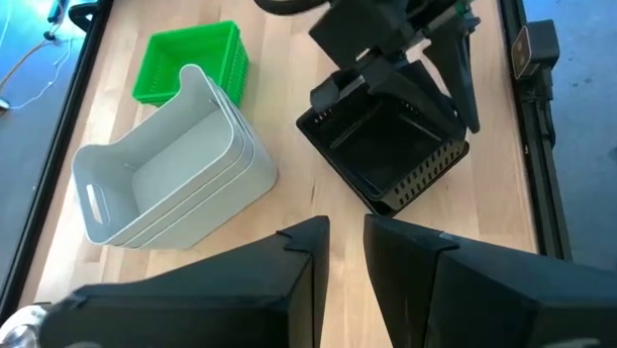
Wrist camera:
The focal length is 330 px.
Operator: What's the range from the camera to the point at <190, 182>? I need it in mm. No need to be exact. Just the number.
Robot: 333
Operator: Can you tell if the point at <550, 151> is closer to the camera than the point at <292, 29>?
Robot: yes
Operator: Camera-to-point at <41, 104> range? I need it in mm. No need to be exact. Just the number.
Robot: 2257
